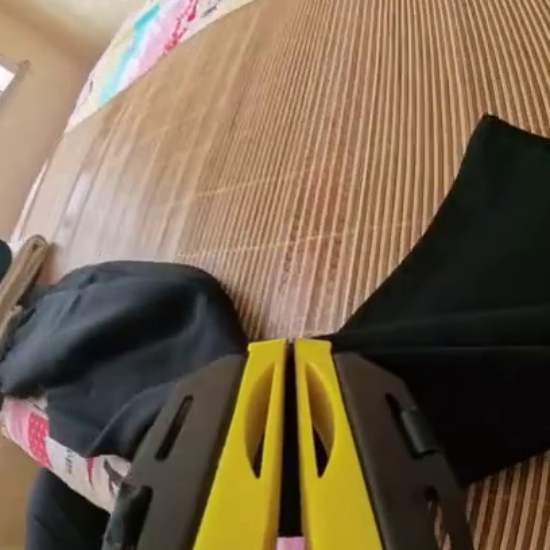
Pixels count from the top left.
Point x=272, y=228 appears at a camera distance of 43.8 centimeters.
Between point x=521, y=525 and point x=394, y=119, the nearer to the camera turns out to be point x=521, y=525.
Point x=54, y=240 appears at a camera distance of 92.2 centimeters.
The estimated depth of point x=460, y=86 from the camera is 36.7 centimeters.
